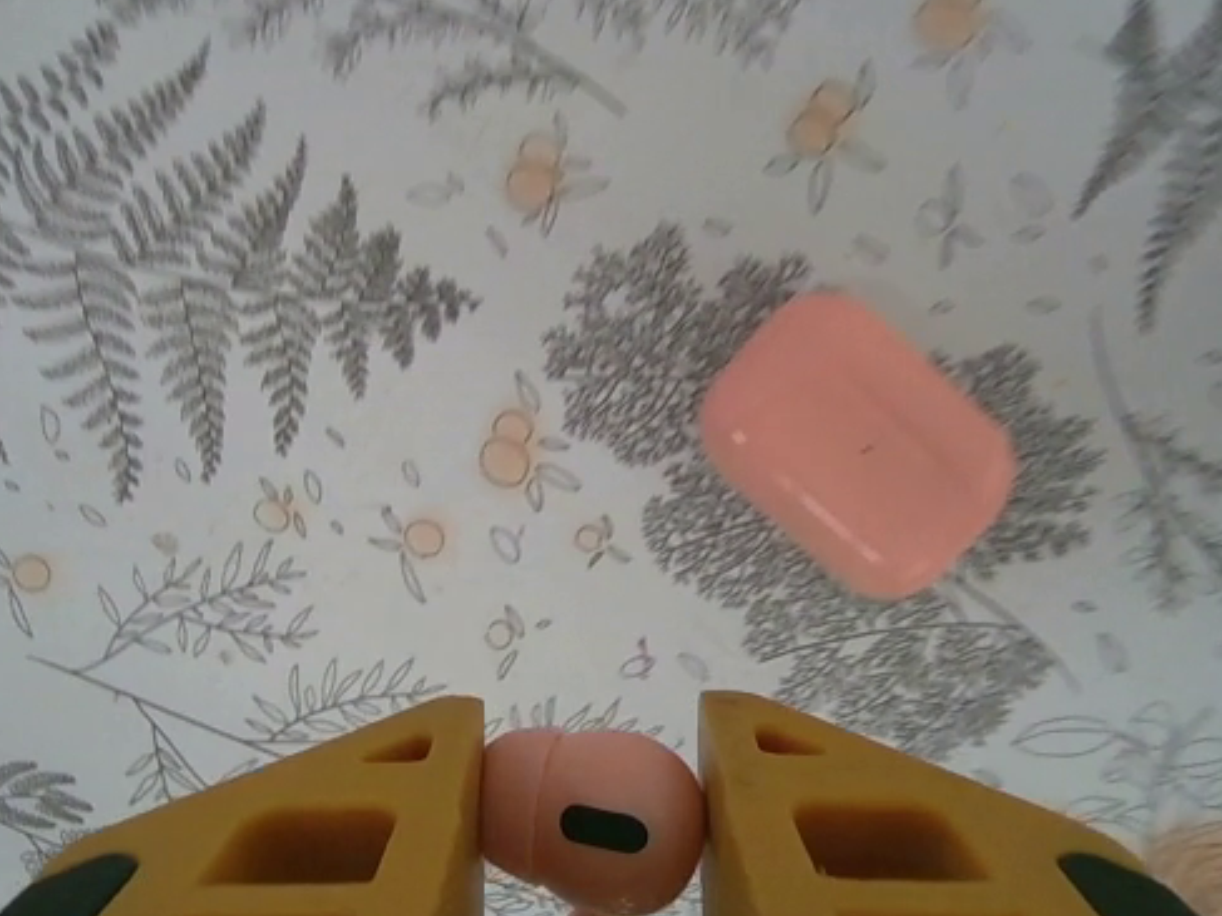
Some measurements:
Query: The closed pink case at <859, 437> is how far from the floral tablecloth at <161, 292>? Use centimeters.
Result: I get 15.2 centimeters.
